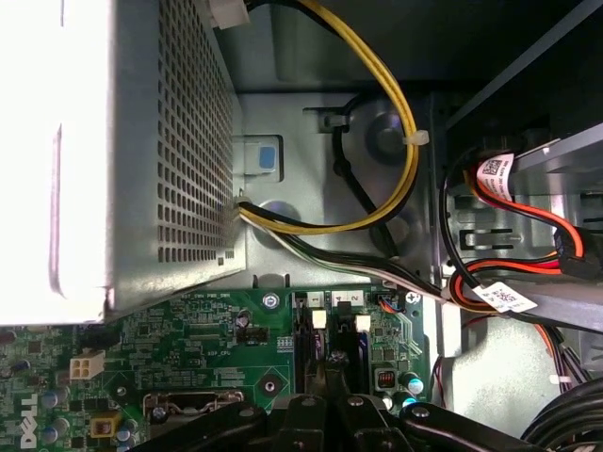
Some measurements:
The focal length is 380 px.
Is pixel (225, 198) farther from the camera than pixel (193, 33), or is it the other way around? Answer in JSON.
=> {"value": "pixel (225, 198)"}
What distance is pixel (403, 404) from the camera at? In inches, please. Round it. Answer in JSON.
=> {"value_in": 7}
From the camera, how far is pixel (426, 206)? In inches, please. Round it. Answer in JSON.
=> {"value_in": 8}
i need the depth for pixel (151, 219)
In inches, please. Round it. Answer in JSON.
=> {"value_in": 3}
